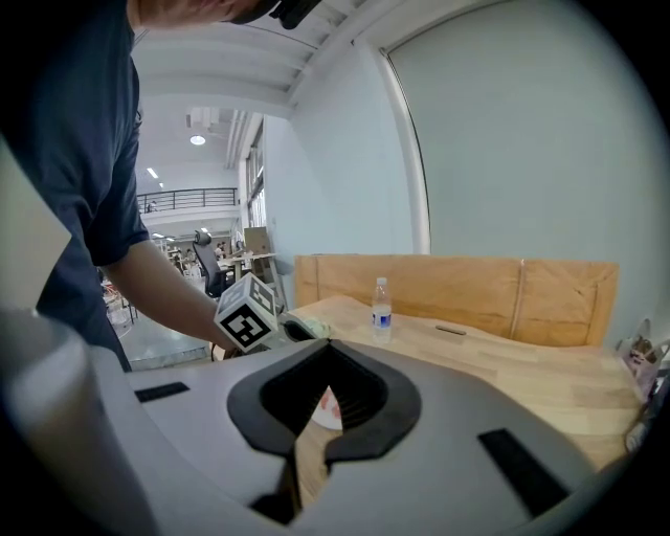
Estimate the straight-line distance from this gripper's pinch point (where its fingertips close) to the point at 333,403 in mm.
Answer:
327

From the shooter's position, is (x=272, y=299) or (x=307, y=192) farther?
(x=307, y=192)

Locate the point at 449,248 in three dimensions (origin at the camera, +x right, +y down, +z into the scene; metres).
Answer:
(0.627, -0.090, 0.753)

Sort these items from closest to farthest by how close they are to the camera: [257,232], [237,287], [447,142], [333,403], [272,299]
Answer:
[237,287], [272,299], [333,403], [447,142], [257,232]

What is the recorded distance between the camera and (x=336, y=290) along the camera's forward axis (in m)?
1.140

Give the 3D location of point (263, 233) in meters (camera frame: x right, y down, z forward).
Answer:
(-1.174, -0.512, 2.442)

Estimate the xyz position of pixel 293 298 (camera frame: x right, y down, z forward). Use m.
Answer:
(-0.464, 0.380, 1.728)

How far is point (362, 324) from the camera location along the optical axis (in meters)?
0.664

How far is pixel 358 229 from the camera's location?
1000 millimetres

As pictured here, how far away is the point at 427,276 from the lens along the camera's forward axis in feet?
2.089

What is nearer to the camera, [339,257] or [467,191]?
[467,191]

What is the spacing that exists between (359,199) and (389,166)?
0.901 feet

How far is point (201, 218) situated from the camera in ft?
16.482

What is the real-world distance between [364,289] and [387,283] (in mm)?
168

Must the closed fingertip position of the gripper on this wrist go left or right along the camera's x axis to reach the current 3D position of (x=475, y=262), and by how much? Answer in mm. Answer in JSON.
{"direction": "right", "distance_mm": 538}

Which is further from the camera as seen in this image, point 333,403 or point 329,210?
point 329,210

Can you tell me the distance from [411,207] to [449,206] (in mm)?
234

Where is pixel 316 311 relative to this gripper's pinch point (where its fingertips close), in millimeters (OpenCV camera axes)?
(-93, 201, 737)

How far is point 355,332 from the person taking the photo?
0.603 m

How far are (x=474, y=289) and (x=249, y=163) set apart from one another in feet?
23.368

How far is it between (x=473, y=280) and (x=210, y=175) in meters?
7.973

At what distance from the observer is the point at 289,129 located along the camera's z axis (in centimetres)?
159.0

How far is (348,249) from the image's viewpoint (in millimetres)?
1105

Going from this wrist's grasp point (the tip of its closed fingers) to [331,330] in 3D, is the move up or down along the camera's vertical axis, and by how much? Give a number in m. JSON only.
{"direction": "down", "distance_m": 0.221}

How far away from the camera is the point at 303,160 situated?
4.693 feet

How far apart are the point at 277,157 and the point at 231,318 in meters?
2.492

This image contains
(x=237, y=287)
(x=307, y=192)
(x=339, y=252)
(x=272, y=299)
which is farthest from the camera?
(x=307, y=192)
